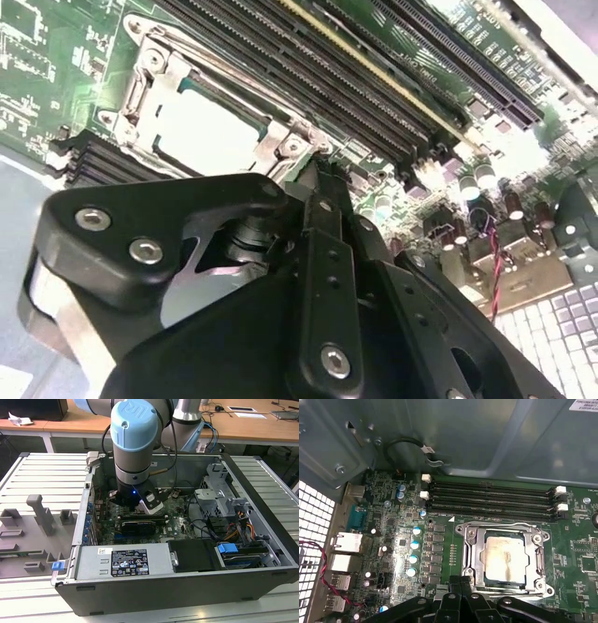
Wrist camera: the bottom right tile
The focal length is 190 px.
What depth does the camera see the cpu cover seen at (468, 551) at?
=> 7.5 inches
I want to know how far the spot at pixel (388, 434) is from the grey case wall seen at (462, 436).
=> 2.6 inches
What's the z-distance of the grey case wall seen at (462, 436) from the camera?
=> 6.3 inches
